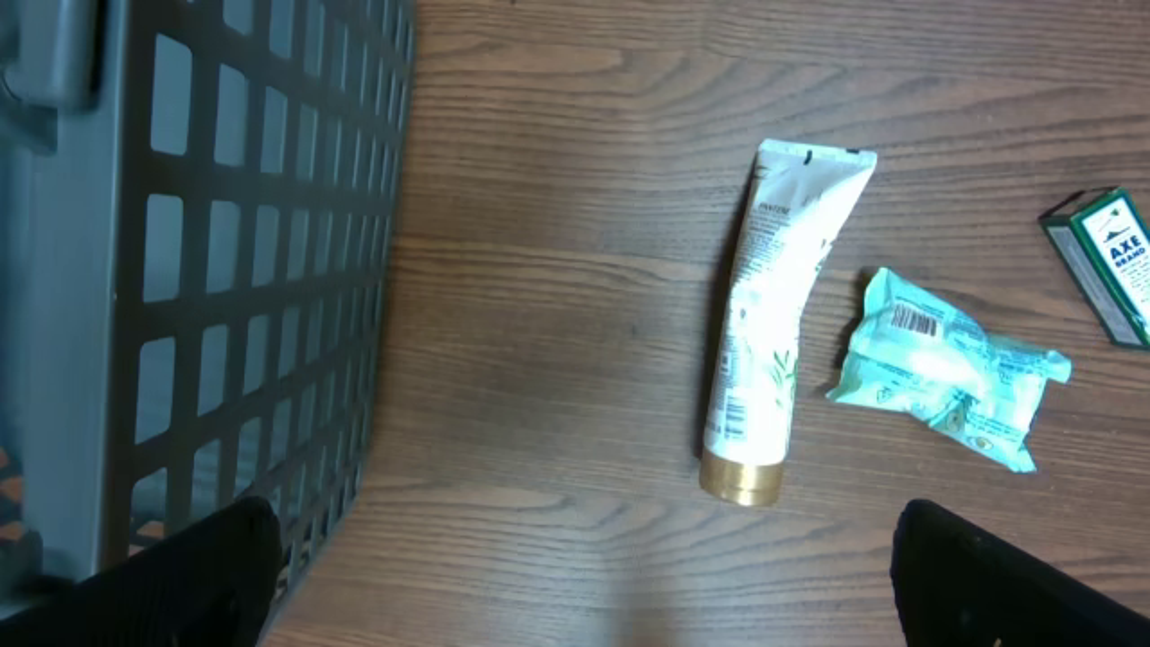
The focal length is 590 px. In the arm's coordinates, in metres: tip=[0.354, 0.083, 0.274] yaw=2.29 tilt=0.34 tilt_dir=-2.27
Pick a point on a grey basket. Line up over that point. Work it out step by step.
Grey basket: at (202, 191)
Going straight down, the gripper lands at: (599, 327)
Offset right in the picture ≈ -0.102 m
Offset up in the picture ≈ 0.061 m
Picture right, in the arm's axes = (cos(yaw), sin(yaw)) = (cos(2.29), sin(2.29)) = (-0.659, 0.752)
Picture up, in the arm's axes = (-sin(yaw), cos(yaw)) = (-0.752, -0.659)
Move = offset right × picture right + offset up × picture up = -0.102 × (-0.659, 0.752) + 0.061 × (-0.752, -0.659) = (0.021, -0.117) m
New position = tip + move = (0.354, 0.083) + (0.021, -0.117) = (0.375, -0.034) m
Length of the move = √(0.021² + (-0.117)²) = 0.119 m
Lined up before the move (within 0.02 m)? 0.119 ≥ 0.02, so no
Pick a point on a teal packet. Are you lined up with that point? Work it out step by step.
Teal packet: at (940, 371)
Going straight down, the gripper lands at: (599, 327)
Offset right in the picture ≈ 0.191 m
Offset up in the picture ≈ -0.016 m
Picture right, in the arm's axes = (cos(yaw), sin(yaw)) = (cos(2.29), sin(2.29)) = (-0.659, 0.752)
Picture up, in the arm's axes = (-sin(yaw), cos(yaw)) = (-0.752, -0.659)
Move = offset right × picture right + offset up × picture up = 0.191 × (-0.659, 0.752) + (-0.016) × (-0.752, -0.659) = (-0.114, 0.154) m
New position = tip + move = (0.354, 0.083) + (-0.114, 0.154) = (0.240, 0.237) m
Length of the move = √((-0.114)² + 0.154²) = 0.192 m
Lined up (within 0.02 m)? 0.192 ≥ 0.02, so no
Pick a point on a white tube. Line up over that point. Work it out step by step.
White tube: at (809, 182)
Going straight down, the gripper lands at: (599, 327)
Offset right in the picture ≈ 0.111 m
Offset up in the picture ≈ 0.086 m
Picture right, in the arm's axes = (cos(yaw), sin(yaw)) = (cos(2.29), sin(2.29)) = (-0.659, 0.752)
Picture up, in the arm's axes = (-sin(yaw), cos(yaw)) = (-0.752, -0.659)
Move = offset right × picture right + offset up × picture up = 0.111 × (-0.659, 0.752) + 0.086 × (-0.752, -0.659) = (-0.138, 0.027) m
New position = tip + move = (0.354, 0.083) + (-0.138, 0.027) = (0.216, 0.110) m
Length of the move = √((-0.138)² + 0.027²) = 0.141 m
Lined up before the move (within 0.02 m)? 0.141 ≥ 0.02, so no
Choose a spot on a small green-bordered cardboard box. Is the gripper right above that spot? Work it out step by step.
Small green-bordered cardboard box: at (1096, 227)
Going straight down, the gripper lands at: (599, 327)
Offset right in the picture ≈ 0.275 m
Offset up in the picture ≈ 0.065 m
Picture right, in the arm's axes = (cos(yaw), sin(yaw)) = (cos(2.29), sin(2.29)) = (-0.659, 0.752)
Picture up, in the arm's axes = (-sin(yaw), cos(yaw)) = (-0.752, -0.659)
Move = offset right × picture right + offset up × picture up = 0.275 × (-0.659, 0.752) + 0.065 × (-0.752, -0.659) = (-0.230, 0.164) m
New position = tip + move = (0.354, 0.083) + (-0.230, 0.164) = (0.124, 0.247) m
Length of the move = √((-0.230)² + 0.164²) = 0.282 m
Lined up (within 0.02 m)? 0.282 ≥ 0.02, so no
